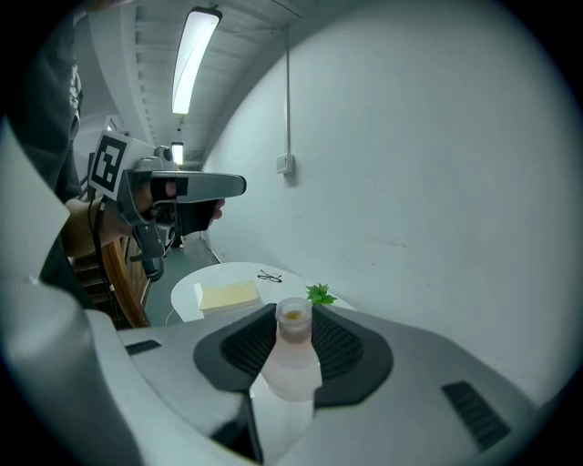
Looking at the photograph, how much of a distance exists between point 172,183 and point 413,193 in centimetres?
50.5

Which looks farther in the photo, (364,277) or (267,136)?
(267,136)

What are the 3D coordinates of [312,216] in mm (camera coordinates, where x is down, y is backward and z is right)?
(-81, -597, 87)

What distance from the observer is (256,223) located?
1.004m

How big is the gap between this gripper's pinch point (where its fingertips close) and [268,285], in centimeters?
57.7

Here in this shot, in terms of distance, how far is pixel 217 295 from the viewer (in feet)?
1.546

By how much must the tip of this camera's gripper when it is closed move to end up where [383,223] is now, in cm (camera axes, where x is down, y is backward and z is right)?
(-8.8, -28.1, 29.0)

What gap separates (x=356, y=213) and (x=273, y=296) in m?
0.466

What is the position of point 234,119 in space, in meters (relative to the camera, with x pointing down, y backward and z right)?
(-1.182, -1.103, -0.600)

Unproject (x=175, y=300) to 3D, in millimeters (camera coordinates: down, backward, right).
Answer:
(295, -465, -523)

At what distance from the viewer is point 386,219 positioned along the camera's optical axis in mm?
377

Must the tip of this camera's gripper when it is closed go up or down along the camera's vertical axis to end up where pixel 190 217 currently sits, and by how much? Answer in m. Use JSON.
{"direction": "up", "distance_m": 0.077}

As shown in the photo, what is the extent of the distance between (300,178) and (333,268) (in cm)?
42.9

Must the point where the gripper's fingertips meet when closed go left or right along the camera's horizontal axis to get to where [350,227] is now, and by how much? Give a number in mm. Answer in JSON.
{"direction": "right", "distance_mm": 213}

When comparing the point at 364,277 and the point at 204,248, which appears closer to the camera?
the point at 364,277

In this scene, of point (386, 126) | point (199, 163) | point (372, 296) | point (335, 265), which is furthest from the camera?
point (199, 163)

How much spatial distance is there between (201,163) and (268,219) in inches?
131.87

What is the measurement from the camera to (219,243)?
2156 millimetres

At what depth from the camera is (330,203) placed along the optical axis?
522 mm

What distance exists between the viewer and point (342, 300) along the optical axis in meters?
0.506

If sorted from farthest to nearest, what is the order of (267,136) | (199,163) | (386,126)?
(199,163) > (267,136) > (386,126)

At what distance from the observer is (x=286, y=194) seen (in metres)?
0.703

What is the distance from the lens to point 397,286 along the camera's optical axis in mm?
367

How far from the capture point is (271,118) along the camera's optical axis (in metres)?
0.693

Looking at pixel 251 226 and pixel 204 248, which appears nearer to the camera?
pixel 251 226

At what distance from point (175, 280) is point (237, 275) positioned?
2337mm

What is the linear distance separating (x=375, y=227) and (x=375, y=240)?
0.045 meters
